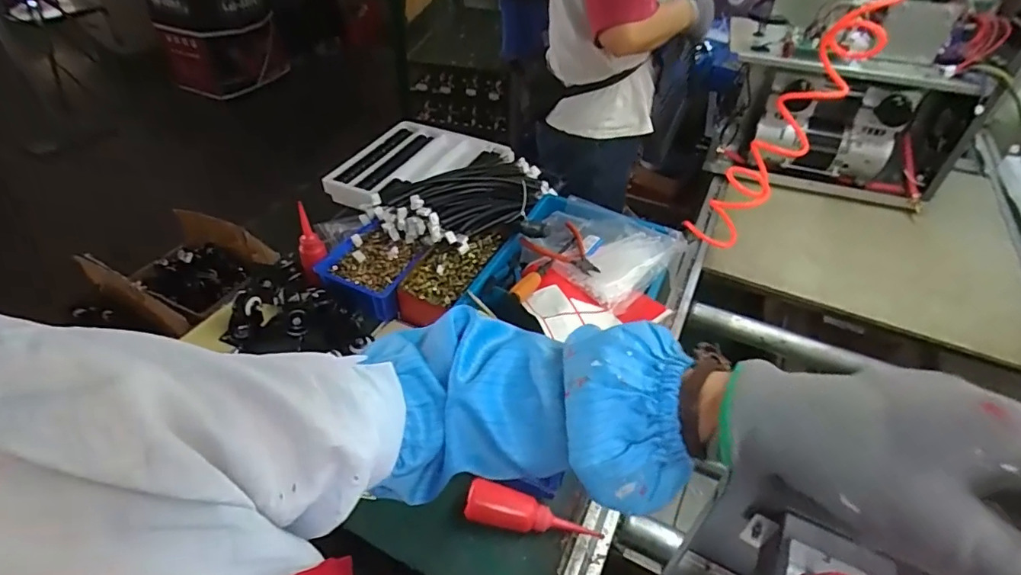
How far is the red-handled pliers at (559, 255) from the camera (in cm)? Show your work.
Edges: (521, 239), (600, 270)
Real span parallel to the image plane ≈ 14.9 cm
Span in pixels = √((600 - 521)² + (270 - 239)²) = 85 px
Focal length ≈ 510 px
Distance = focal length × real span / span in pixels = 510 × 14.9 / 85 = 89.4 cm
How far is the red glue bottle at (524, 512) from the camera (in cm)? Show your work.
Edges: (466, 498), (603, 535)
Real span parallel to the image plane ≈ 17.5 cm
Span in pixels = √((603 - 466)² + (535 - 498)²) = 142 px
Distance = focal length × real span / span in pixels = 510 × 17.5 / 142 = 62.9 cm
